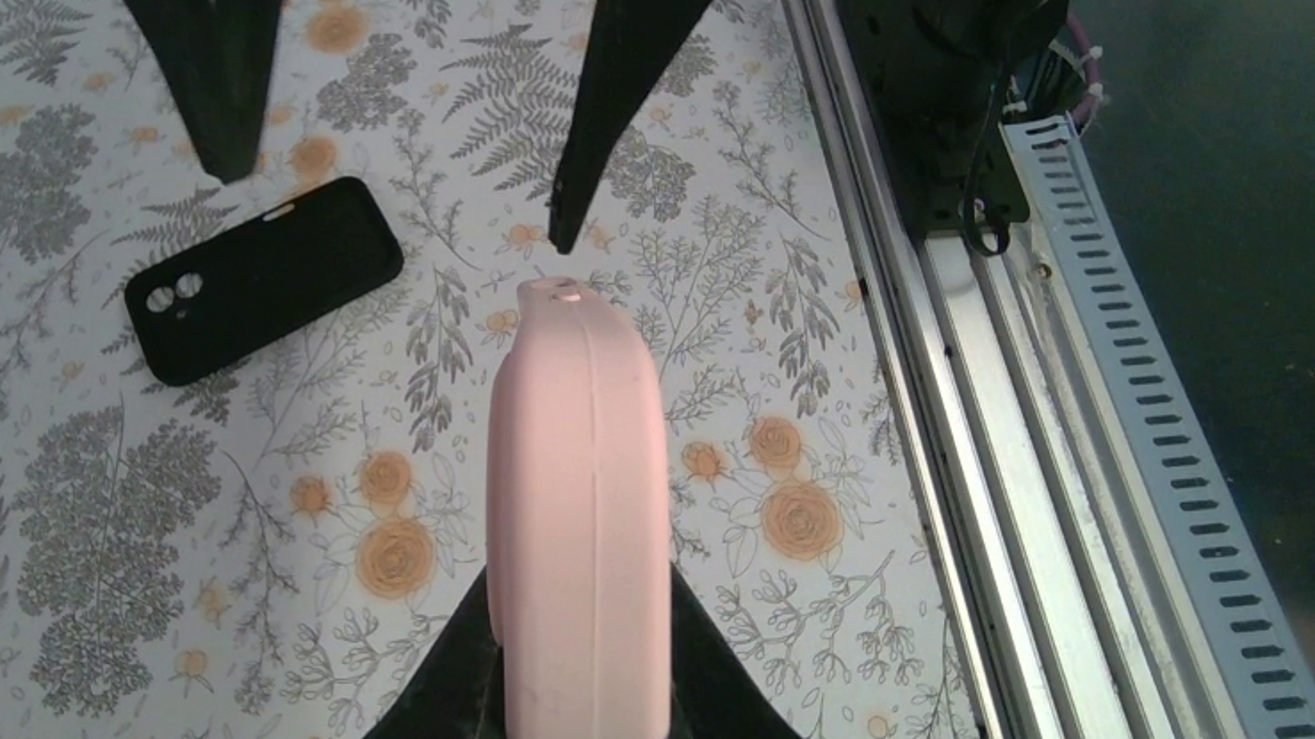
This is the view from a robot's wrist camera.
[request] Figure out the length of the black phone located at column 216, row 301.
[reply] ~15.3 centimeters
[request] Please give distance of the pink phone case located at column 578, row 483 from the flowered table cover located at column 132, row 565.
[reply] ~40.2 centimeters
